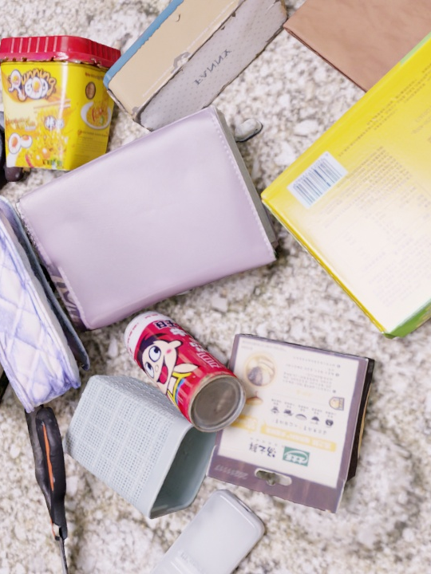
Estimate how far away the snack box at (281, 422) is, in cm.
61.7
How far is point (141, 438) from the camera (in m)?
0.620
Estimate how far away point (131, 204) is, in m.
0.615
